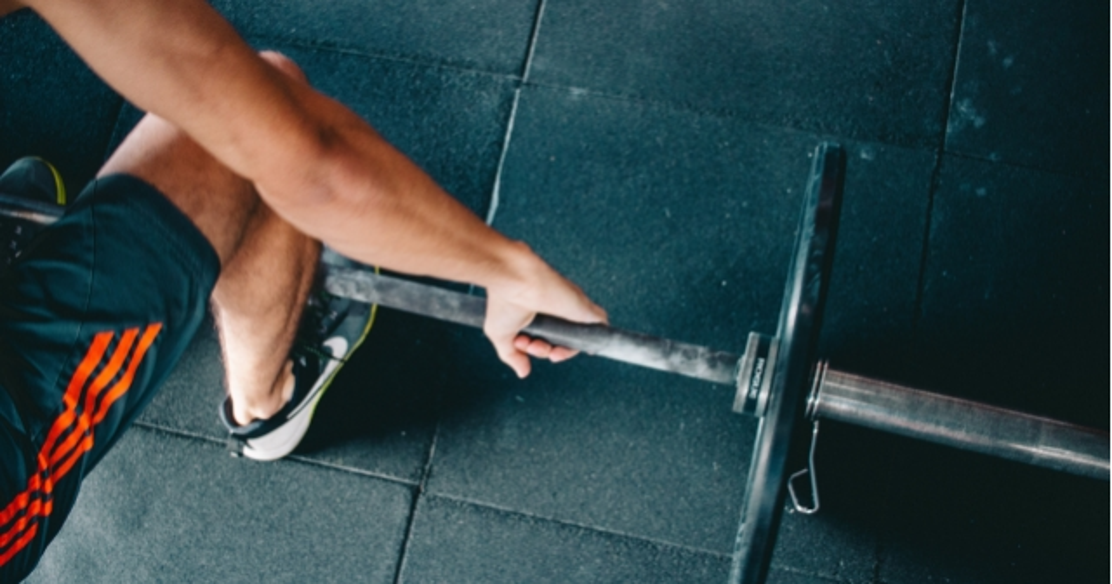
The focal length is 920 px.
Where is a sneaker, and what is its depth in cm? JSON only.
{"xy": [310, 367], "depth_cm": 109.1}
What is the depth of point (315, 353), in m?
1.091
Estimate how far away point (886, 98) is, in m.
1.182
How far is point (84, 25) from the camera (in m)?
0.616
